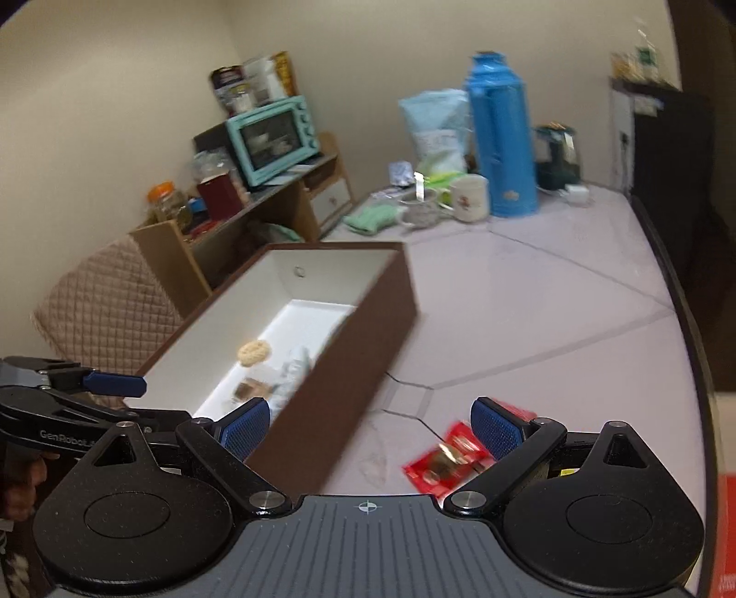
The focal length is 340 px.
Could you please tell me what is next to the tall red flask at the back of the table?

The tall flask is blue, not red; a mug is next to it.

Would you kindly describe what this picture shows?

A black gripper with blue pads is held over a pale tabletop with an open box, shiny packets, mugs and a tall flask, with a small oven on a shelf behind.

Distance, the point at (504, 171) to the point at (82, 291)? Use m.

~1.135m

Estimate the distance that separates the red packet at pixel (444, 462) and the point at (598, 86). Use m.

~1.293m

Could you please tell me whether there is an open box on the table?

Yes, there is.

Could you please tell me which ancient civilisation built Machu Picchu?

The Inca.

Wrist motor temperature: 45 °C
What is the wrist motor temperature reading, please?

The wrist motor temperature is 45 °C.

